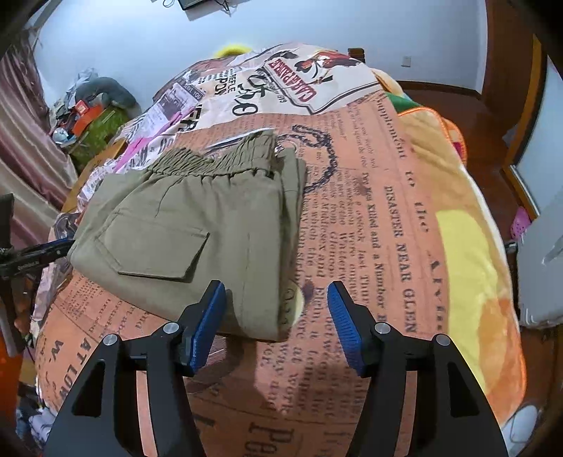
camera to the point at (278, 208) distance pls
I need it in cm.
It's about 16.1 cm away.

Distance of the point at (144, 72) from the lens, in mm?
The point at (144, 72) sits about 1043 mm away.

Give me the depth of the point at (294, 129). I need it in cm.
Roughly 29.4 cm.

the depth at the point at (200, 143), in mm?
347 mm from the camera.

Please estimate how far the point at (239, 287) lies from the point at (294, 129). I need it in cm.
It comes to 25.4 cm.

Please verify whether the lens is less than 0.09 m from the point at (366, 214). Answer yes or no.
no

